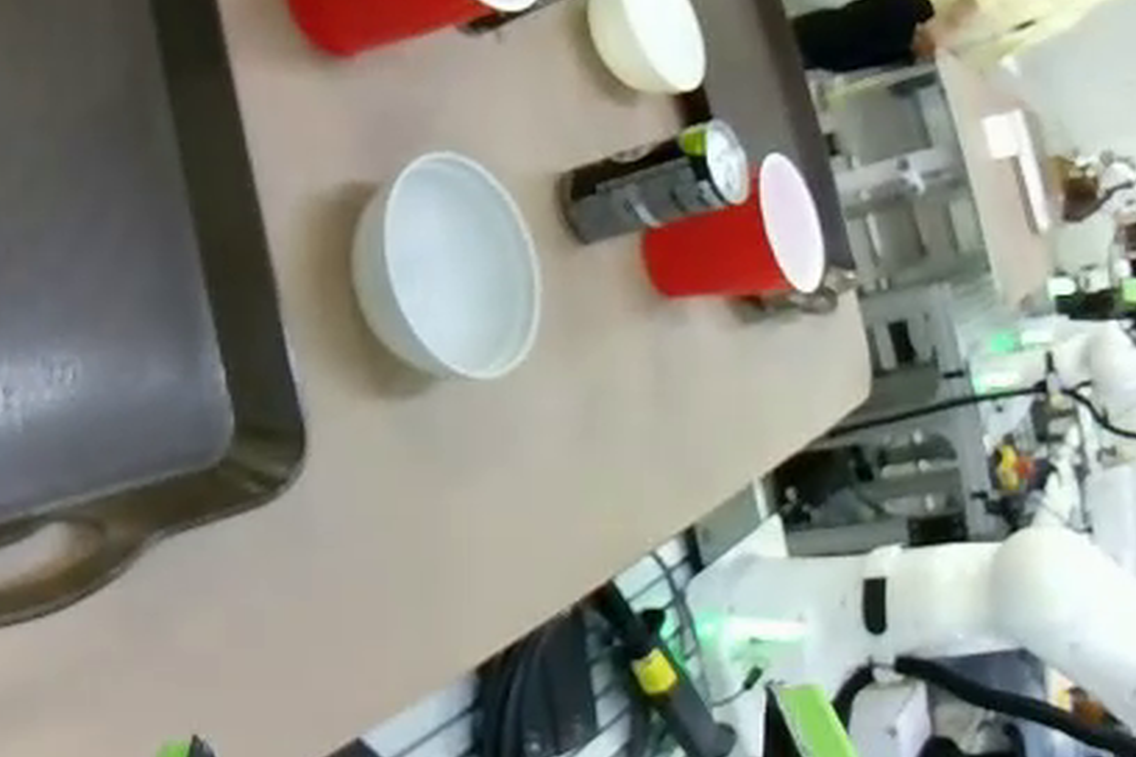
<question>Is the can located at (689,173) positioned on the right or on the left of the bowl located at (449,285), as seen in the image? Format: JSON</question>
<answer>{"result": "right"}</answer>
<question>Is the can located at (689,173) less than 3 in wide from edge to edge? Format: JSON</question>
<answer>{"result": true}</answer>
